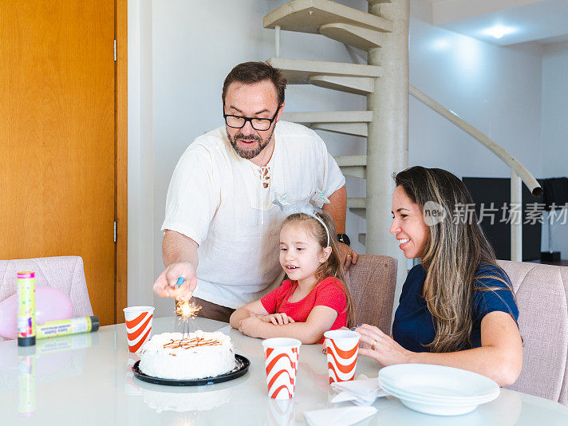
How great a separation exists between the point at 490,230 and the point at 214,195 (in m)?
4.24

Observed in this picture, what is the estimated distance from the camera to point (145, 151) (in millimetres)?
3053

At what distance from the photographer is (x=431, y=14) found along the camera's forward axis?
16.7 ft

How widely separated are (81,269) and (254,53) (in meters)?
2.02

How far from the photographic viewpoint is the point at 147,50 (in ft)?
9.93

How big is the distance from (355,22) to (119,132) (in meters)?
1.56

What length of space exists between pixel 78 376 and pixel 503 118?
19.3ft

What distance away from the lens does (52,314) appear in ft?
5.90

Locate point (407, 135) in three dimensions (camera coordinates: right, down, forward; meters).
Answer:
(0.80, -0.50, 3.73)

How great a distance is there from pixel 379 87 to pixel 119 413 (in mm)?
3025

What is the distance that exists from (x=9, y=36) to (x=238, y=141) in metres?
1.42

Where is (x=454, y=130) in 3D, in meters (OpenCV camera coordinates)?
(1.59, -0.77, 5.39)

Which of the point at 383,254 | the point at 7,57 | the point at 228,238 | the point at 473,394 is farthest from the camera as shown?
the point at 383,254

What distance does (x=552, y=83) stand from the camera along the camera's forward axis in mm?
6689

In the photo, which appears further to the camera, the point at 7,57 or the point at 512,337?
the point at 7,57

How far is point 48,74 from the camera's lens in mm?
2798

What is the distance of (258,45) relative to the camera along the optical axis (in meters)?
3.63

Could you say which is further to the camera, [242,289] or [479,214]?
[479,214]

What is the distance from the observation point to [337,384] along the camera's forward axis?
113 centimetres

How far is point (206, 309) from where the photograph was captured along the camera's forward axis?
2.14 meters

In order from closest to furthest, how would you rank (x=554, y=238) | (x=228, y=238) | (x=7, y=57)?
(x=228, y=238), (x=7, y=57), (x=554, y=238)

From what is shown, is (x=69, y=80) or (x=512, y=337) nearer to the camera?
(x=512, y=337)

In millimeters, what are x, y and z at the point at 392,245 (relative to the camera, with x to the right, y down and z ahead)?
(703, 209, 3731)
